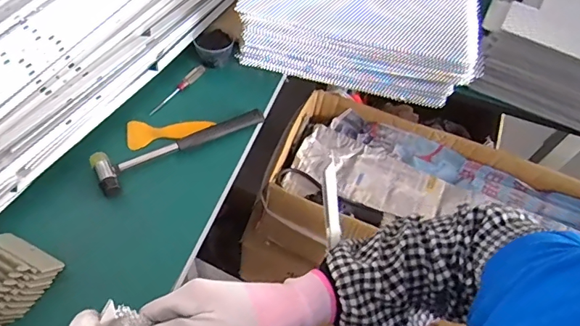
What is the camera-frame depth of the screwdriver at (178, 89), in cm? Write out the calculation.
Edges: (151, 115), (202, 64)
Actual size parallel to the image plane ~ 11.2 cm
Apparent size = sqrt((202 - 151)**2 + (115 - 64)**2) = 72 px
Focal length ~ 440 px
Depth = focal length * actual size / apparent size = 440 * 11.2 / 72 = 68.4 cm
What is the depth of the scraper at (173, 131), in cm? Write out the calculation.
Edges: (126, 124), (214, 124)
Actual size parallel to the image plane ~ 12.7 cm
Apparent size = 214 - 126 = 88 px
Depth = focal length * actual size / apparent size = 440 * 12.7 / 88 = 63.5 cm
